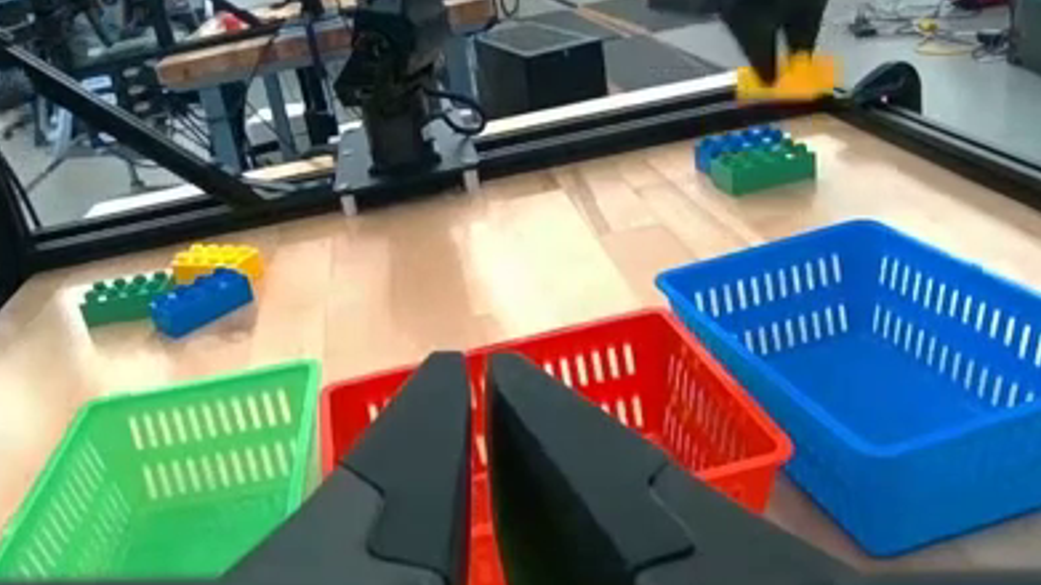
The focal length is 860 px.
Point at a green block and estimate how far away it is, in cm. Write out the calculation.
Pixel: (121, 299)
Opposite edges: (81, 309), (167, 291)
Size in the image = sqrt((167 - 81)**2 + (309 - 291)**2) = 88 px
Real size ~ 6.5 cm
Depth = focal length * real size / size in the image = 860 * 6.5 / 88 = 63.5 cm
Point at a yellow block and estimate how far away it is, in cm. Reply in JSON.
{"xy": [203, 259], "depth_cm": 63.9}
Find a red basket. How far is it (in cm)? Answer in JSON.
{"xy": [629, 357], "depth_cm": 37.2}
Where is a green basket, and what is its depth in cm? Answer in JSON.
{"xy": [179, 469], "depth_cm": 39.5}
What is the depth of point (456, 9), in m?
1.846
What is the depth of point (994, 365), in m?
0.338
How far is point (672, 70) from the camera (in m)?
3.933
